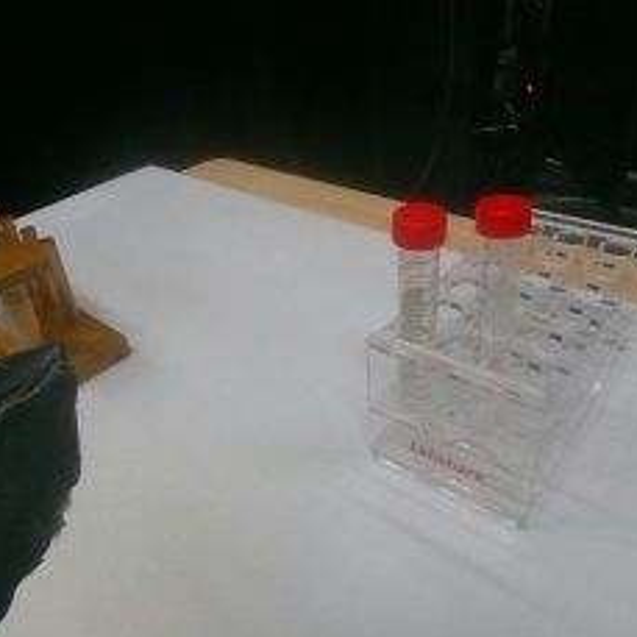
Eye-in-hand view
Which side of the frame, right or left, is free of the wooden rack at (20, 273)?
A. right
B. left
A. right
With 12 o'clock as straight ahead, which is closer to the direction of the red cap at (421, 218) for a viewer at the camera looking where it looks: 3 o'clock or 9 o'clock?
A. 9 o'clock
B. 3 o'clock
B. 3 o'clock
